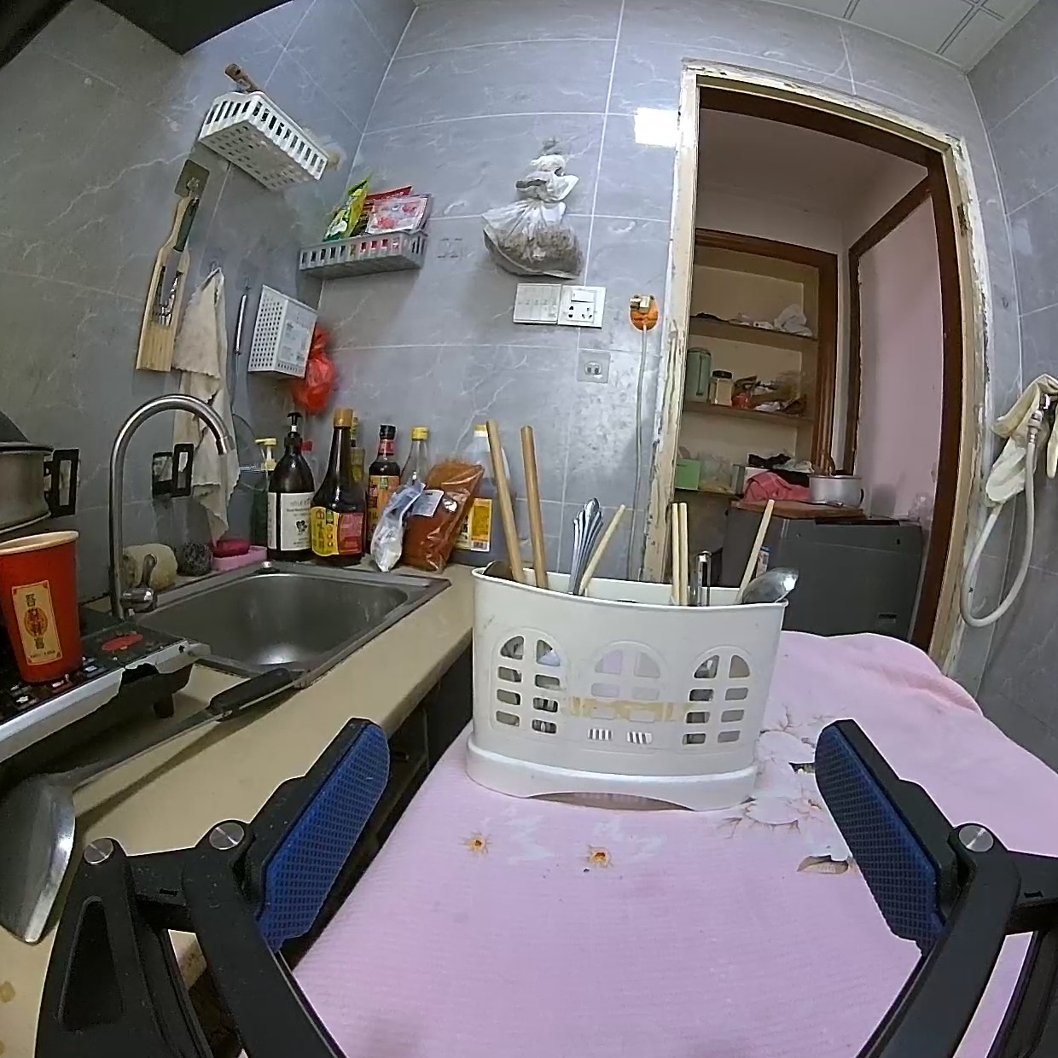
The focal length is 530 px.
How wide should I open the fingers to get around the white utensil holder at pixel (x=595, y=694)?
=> 17.1 cm
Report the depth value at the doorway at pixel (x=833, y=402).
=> 201.6 cm
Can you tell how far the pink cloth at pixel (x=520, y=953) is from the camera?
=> 17.4 cm
